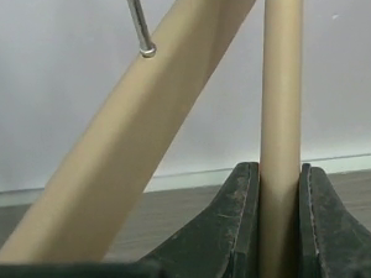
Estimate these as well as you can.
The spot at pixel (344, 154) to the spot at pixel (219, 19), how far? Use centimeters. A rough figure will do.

56

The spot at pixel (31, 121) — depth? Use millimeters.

642

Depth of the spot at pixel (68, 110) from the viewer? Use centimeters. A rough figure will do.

63

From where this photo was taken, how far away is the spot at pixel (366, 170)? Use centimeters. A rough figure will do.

67

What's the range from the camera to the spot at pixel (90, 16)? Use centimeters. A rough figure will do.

52

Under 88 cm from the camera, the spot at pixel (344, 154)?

yes

